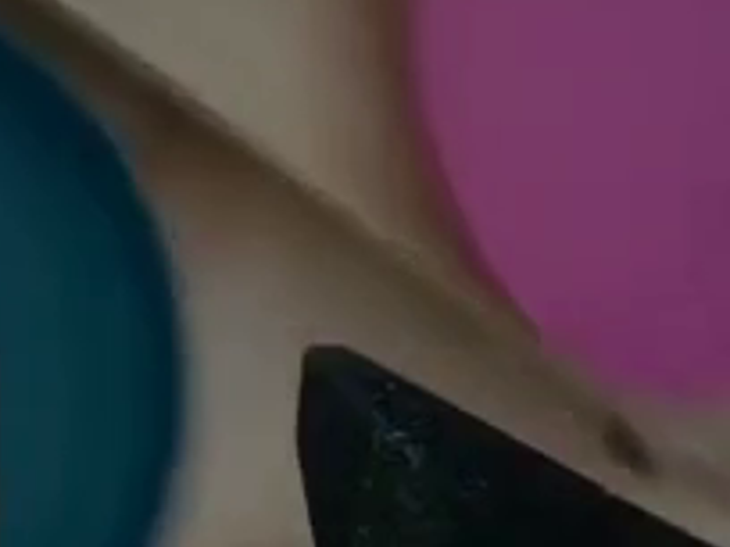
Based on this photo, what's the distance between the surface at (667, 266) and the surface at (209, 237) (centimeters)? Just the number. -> 12.8
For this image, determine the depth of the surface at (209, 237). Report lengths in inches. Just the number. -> 12.6
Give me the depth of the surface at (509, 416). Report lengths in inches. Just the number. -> 15.3
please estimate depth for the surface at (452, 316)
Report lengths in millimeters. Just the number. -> 372
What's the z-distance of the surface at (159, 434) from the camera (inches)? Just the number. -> 11.8
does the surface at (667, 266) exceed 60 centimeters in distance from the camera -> nope
